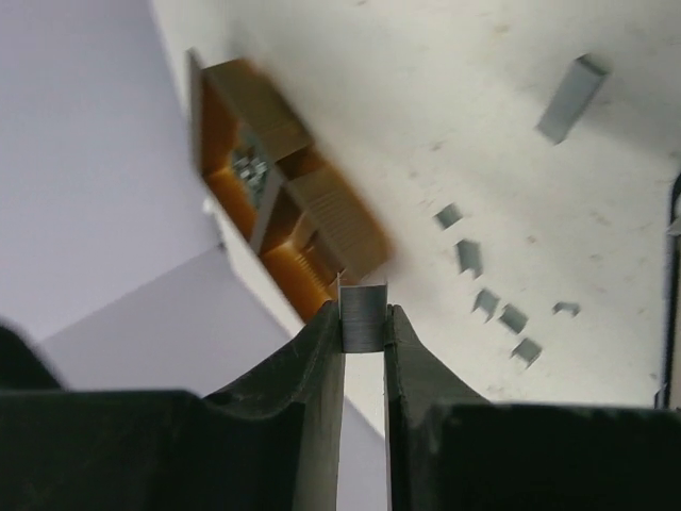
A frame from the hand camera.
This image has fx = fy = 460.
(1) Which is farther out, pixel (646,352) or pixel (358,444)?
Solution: pixel (358,444)
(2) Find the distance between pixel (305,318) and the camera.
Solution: 50.9 centimetres
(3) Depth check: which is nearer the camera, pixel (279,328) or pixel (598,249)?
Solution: pixel (598,249)
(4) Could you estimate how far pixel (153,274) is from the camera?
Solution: 85.5 centimetres
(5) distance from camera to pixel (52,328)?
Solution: 78.3 centimetres
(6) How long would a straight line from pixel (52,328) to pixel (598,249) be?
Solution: 82.9 centimetres
